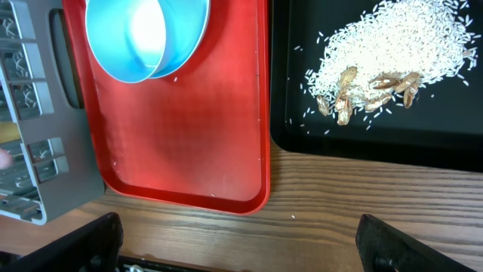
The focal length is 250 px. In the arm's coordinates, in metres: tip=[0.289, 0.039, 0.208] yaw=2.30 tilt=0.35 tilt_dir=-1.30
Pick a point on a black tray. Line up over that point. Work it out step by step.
Black tray: at (428, 135)
Going straight down, the gripper lands at: (297, 118)
Gap right in the image ≈ 0.134 m
Gap up in the image ≈ -0.007 m
Image right, in the arm's axes = (cos(yaw), sin(yaw)) = (cos(2.30), sin(2.30)) = (-0.666, 0.746)
Image up, in the arm's axes = (-sin(yaw), cos(yaw)) = (-0.746, -0.666)
Move = gap right · image right + gap up · image up = 0.134 · (-0.666, 0.746) + (-0.007) · (-0.746, -0.666) = (-0.084, 0.105) m
New position = tip + move = (0.289, 0.039) + (-0.084, 0.105) = (0.205, 0.144) m
Distance to move = √((-0.084)² + 0.105²) = 0.134 m
Already lined up (within 0.02 m)? 0.134 ≥ 0.02, so no
